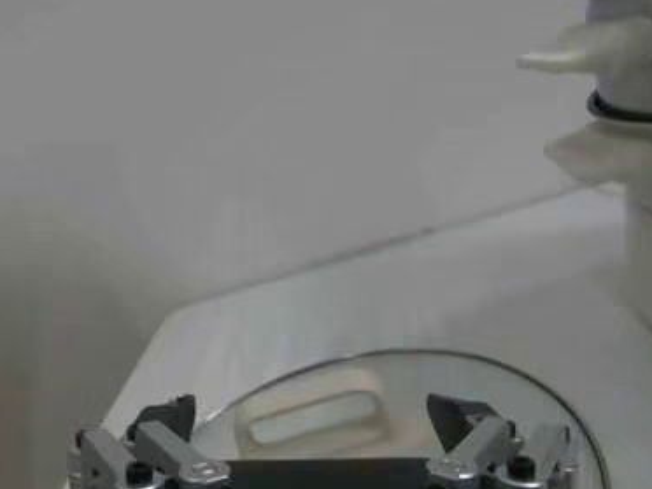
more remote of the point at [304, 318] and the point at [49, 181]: the point at [49, 181]
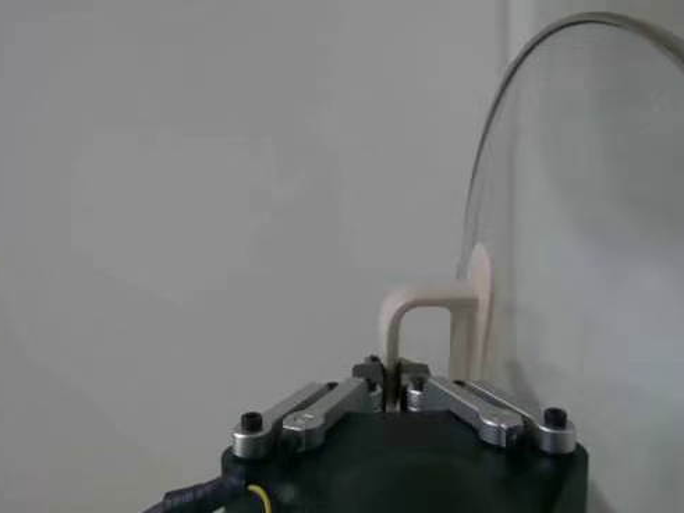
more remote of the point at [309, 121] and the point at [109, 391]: the point at [109, 391]
